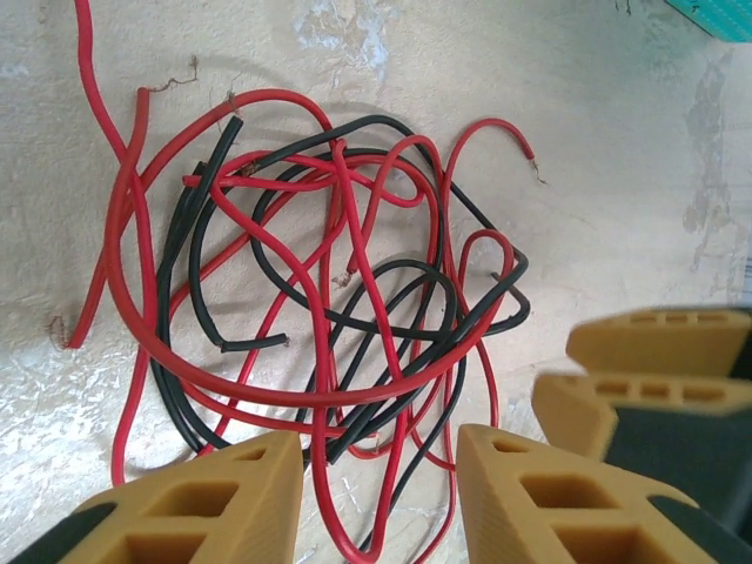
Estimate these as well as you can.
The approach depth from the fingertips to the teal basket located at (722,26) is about 32.5 centimeters.
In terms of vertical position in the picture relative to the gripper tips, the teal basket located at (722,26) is further up.
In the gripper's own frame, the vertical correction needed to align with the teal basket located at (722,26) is 9.3 centimeters up.
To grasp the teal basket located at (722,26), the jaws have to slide right.
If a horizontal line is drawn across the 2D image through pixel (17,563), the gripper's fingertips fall above it.
